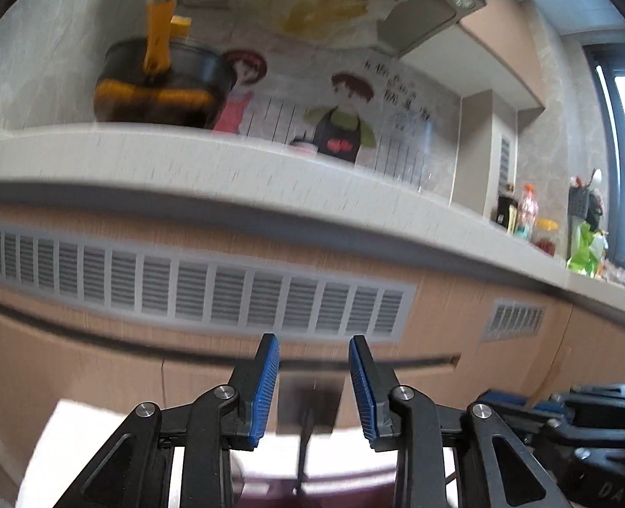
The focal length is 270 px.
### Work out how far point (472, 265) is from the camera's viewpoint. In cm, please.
34.7 cm

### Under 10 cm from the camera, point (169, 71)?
nope

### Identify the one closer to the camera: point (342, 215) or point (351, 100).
point (342, 215)

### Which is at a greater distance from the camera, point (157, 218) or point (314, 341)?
point (314, 341)

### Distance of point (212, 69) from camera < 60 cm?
yep

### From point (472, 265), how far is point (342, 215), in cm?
23.8 cm

